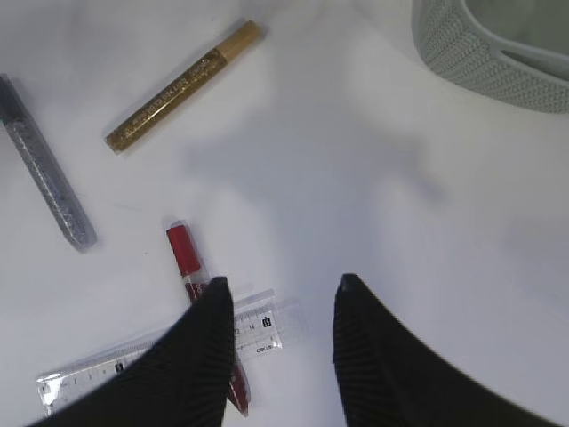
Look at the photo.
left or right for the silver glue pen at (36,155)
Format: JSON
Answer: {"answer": "left"}
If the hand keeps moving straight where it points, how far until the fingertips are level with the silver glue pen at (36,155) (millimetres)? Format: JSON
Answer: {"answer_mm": 181}
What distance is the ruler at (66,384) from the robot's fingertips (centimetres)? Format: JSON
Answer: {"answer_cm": 24.0}
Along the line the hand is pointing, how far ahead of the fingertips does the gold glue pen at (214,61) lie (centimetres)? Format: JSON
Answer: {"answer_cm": 21.3}
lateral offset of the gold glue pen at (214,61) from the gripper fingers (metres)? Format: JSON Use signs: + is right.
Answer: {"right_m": -0.042}
